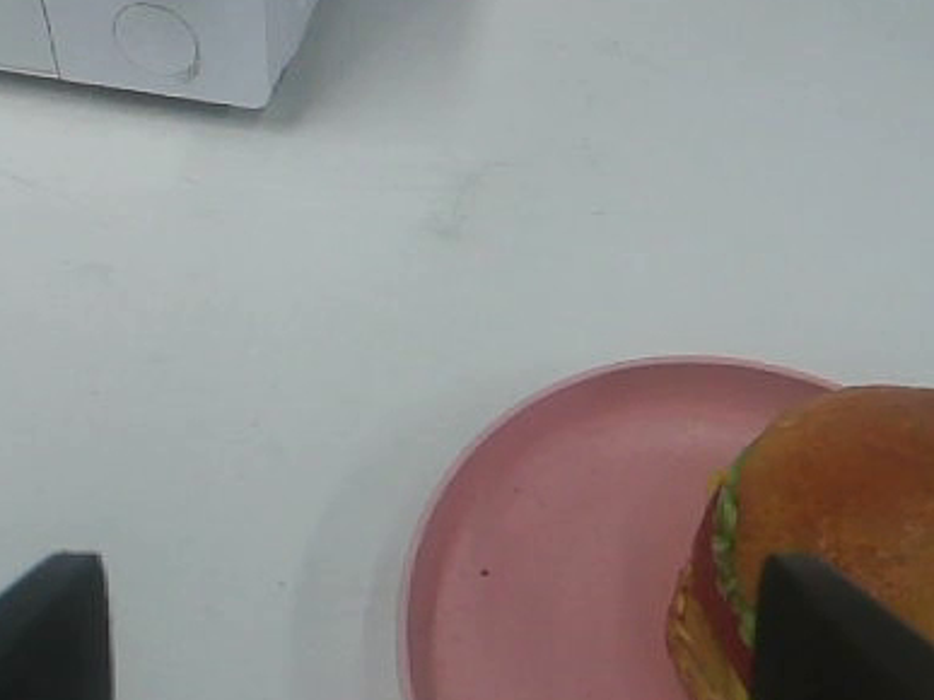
left or right from the fingertips to the flat round pink plate seen at x=573, y=684: Right
fingertips → the glossy golden-brown burger seen at x=920, y=551: 22.0 cm
fingers to the flat round pink plate seen at x=573, y=684 forward along the gripper's axis: 20.3 cm
the flat round pink plate seen at x=573, y=684 up/down offset (gripper frame): Down 16.2 cm
